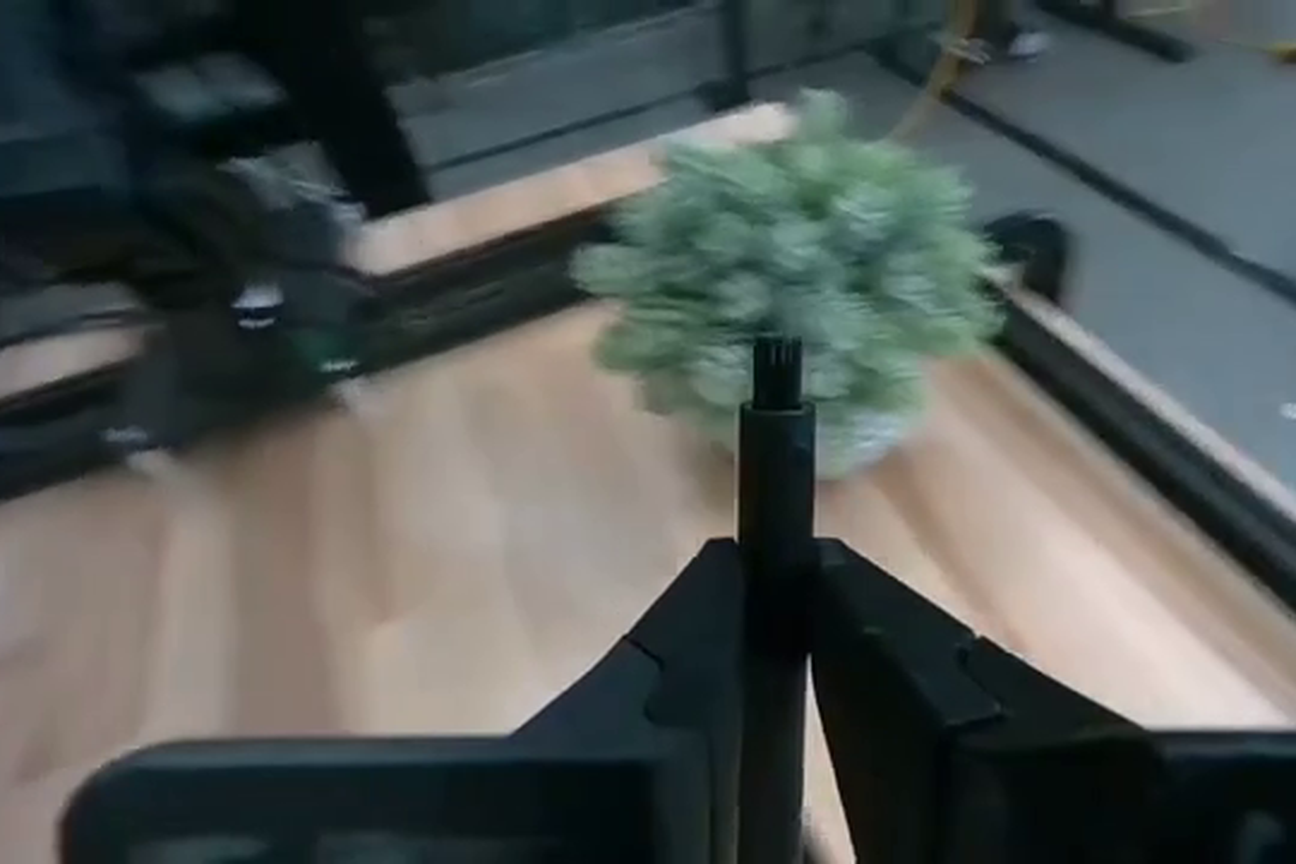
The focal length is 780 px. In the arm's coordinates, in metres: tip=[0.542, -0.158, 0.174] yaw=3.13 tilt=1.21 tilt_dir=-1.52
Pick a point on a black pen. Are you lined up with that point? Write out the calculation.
Black pen: pixel (774, 457)
Going straight down, the gripper lands at: (785, 564)
Gap right in the image ≈ 0.001 m
Gap up in the image ≈ 0.003 m
Image right, in the arm's axes = (cos(yaw), sin(yaw)) = (cos(3.13), sin(3.13)) = (-1.000, 0.012)
Image up, in the arm's axes = (-sin(yaw), cos(yaw)) = (-0.012, -1.000)
Move = gap right · image right + gap up · image up = 0.001 · (-1.000, 0.012) + 0.003 · (-0.012, -1.000) = (-0.001, -0.003) m
New position = tip + move = (0.542, -0.158) + (-0.001, -0.003) = (0.541, -0.161) m
Distance to move = √((-0.001)² + (-0.003)²) = 0.003 m
Lined up (within 0.02 m)? 0.003 < 0.02, so yes
